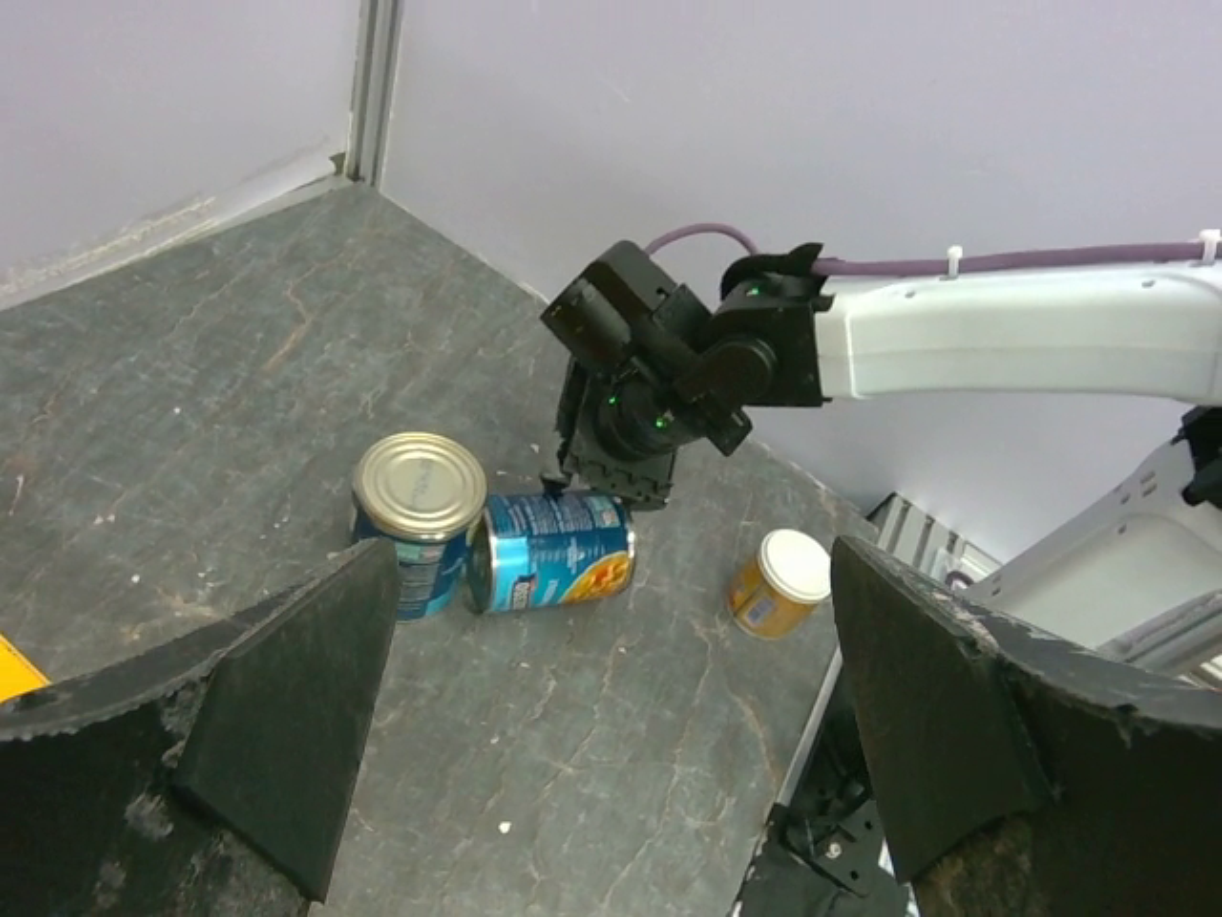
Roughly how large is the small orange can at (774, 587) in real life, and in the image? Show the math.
Real size ~ 9.4 cm
Endpoints: (738, 624), (818, 545)
Size in pixels = sqrt((818 - 738)**2 + (624 - 545)**2) = 112 px
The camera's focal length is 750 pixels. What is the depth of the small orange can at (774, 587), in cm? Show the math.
Distance from the camera = focal length * real size / size in pixels = 750 * 9.4 / 112 = 62.9 cm
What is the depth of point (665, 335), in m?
0.416
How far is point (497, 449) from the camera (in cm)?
66.4
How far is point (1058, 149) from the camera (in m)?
0.578
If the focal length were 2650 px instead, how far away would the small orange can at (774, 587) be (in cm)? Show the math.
Distance from the camera = focal length * real size / size in pixels = 2650 * 9.4 / 112 = 222.4 cm
